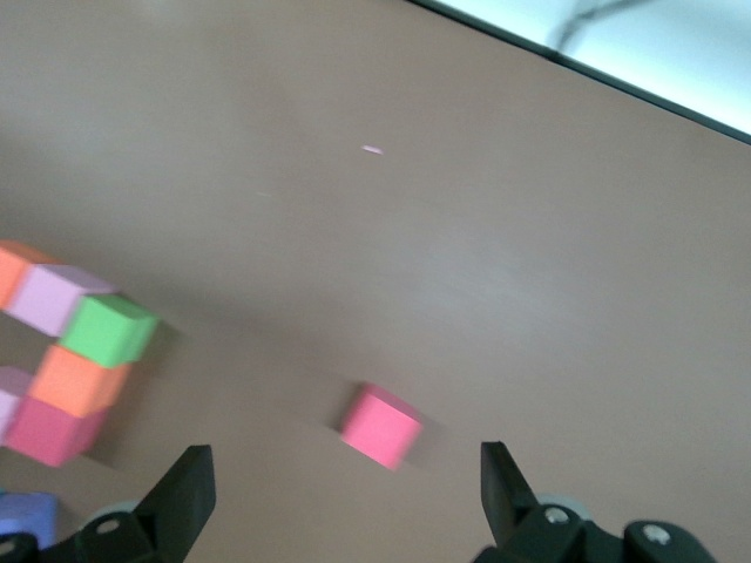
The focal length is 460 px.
Q: How far across, left or right, is the loose red cube located at (381, 426) from the jaws? Tell me briefly.
A: About 18 mm right, I think.
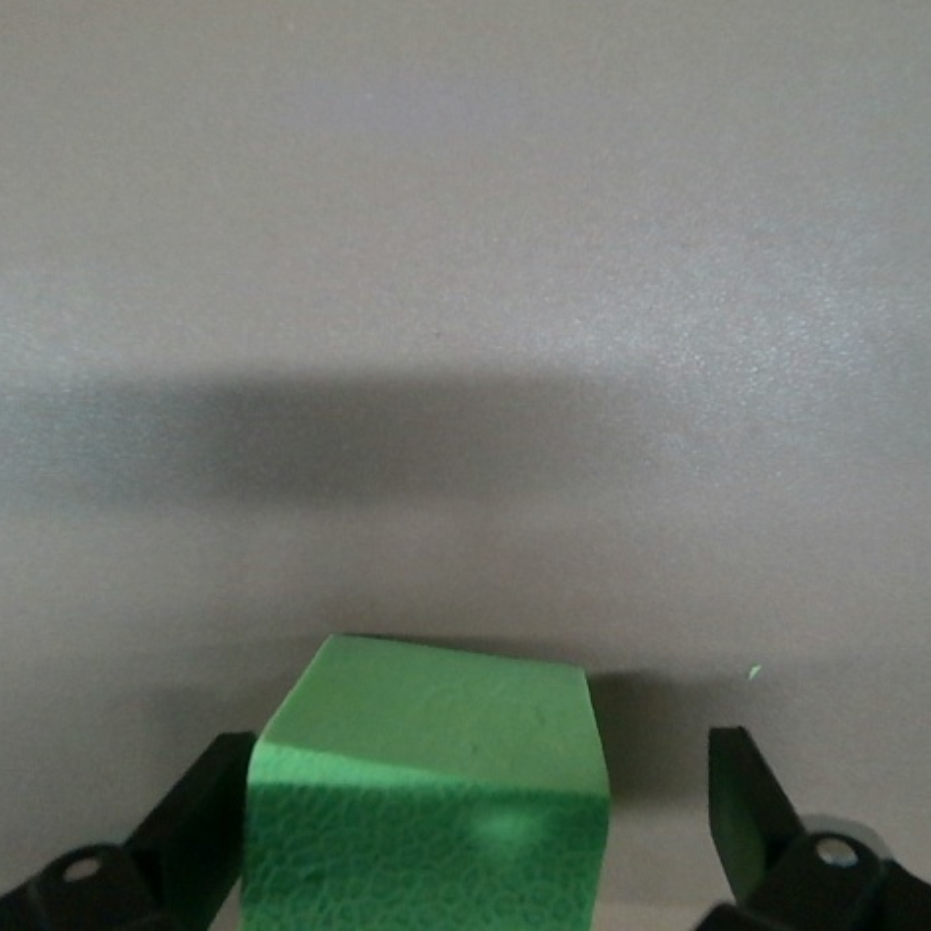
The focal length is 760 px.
Q: How far across, left or right, is the green block located at (430, 804) from the jaws? Tell me briefly.
A: About 7 mm left, I think.
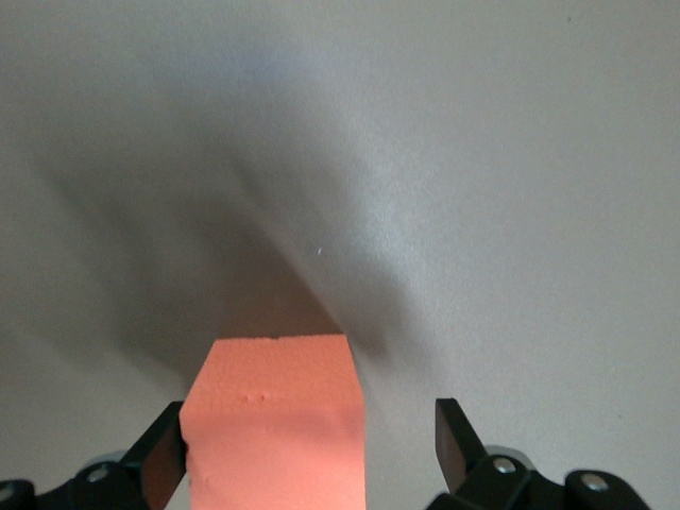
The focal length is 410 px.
Q: How far across, left or right, is the orange block from the jaws? Tell me briefly.
A: About 10 mm left, I think.
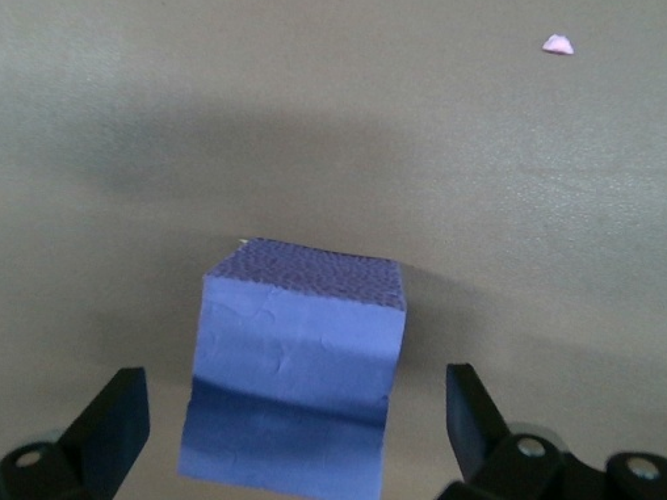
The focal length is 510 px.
Q: How far across, left or right, is the purple block located at (300, 362) from the jaws? Tell me briefly.
A: About 2 mm right, I think.
